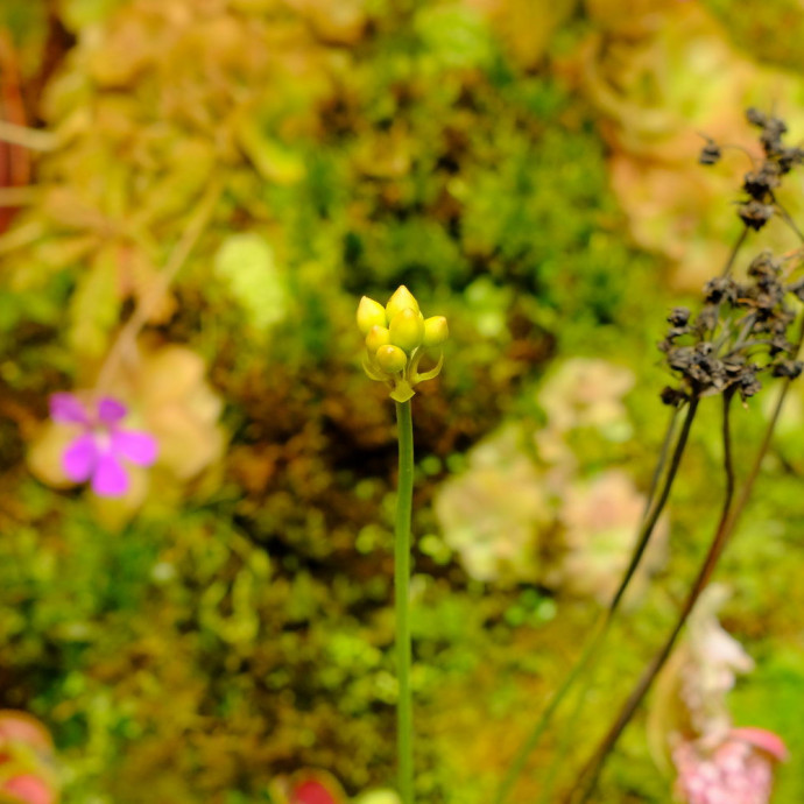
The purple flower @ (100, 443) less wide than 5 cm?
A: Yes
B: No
A
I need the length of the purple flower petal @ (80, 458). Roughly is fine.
1 cm
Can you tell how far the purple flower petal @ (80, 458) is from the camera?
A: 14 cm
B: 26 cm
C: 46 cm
B
